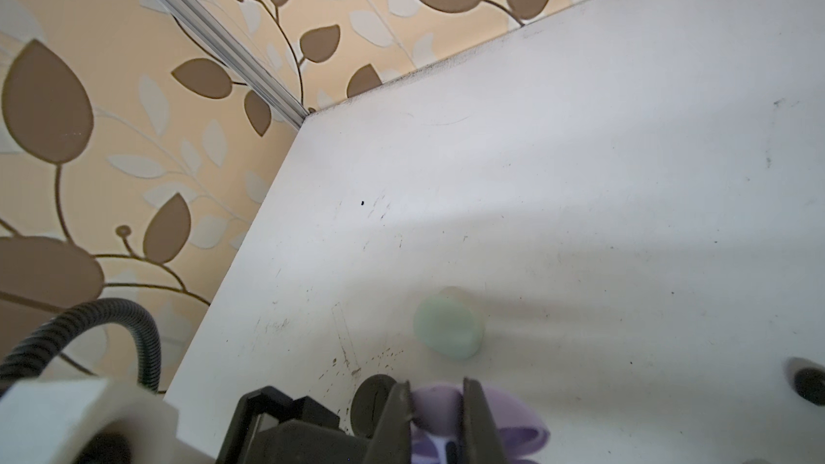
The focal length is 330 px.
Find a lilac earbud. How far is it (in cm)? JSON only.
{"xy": [449, 455], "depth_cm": 9.0}
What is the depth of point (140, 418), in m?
0.08
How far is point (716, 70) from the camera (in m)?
0.28
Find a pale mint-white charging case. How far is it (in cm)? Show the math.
Pixel: (449, 323)
Endpoints: (416, 310), (481, 343)
Apparent size = √((481 - 416)² + (343 - 310)²) = 73 px
True size ≈ 6.0 cm
Distance = focal length · true size / apparent size = 330 · 6.0 / 73 = 27.1 cm
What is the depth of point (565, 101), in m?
0.35
